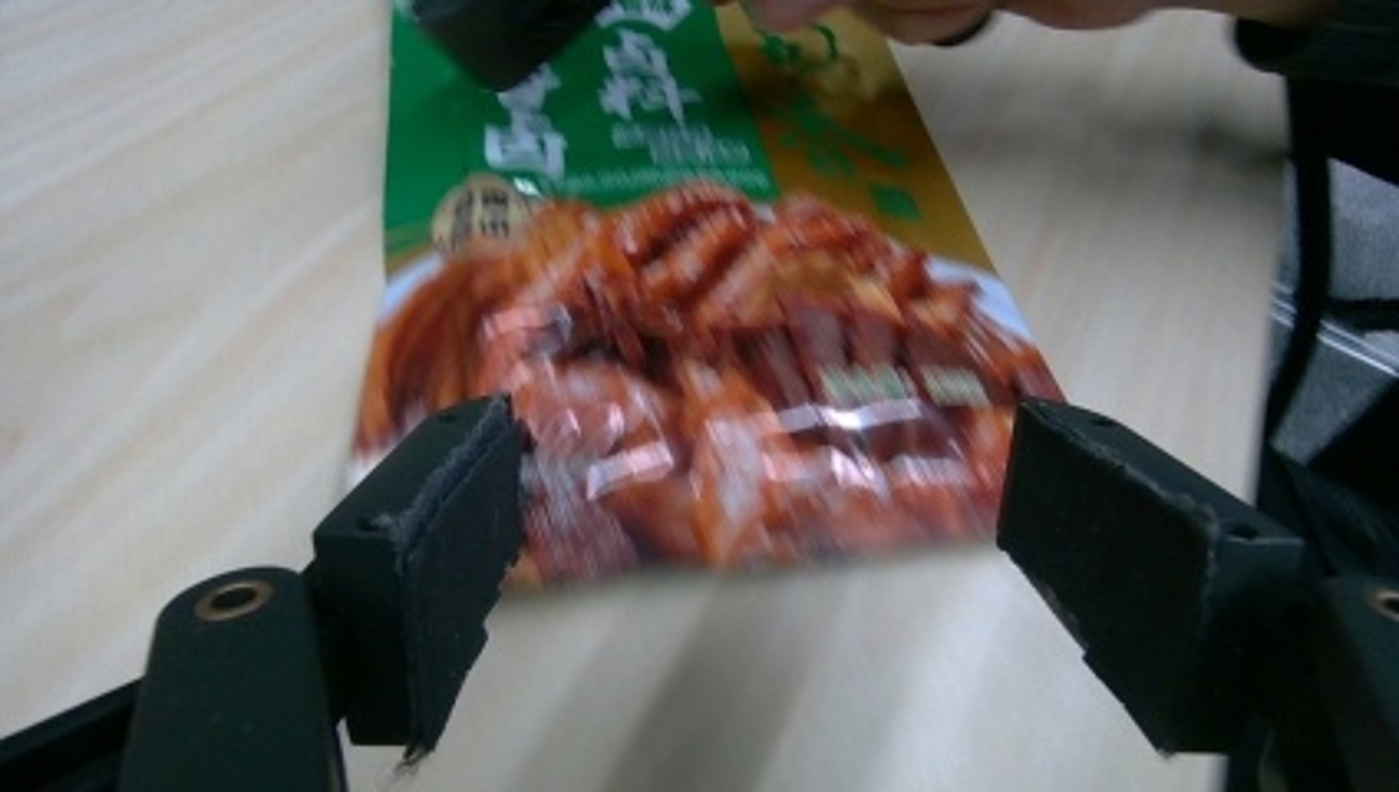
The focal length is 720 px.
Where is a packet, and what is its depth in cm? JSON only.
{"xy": [687, 259], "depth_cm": 17.7}
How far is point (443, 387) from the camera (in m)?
0.152
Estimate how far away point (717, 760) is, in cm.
12.9
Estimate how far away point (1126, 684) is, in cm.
7.5
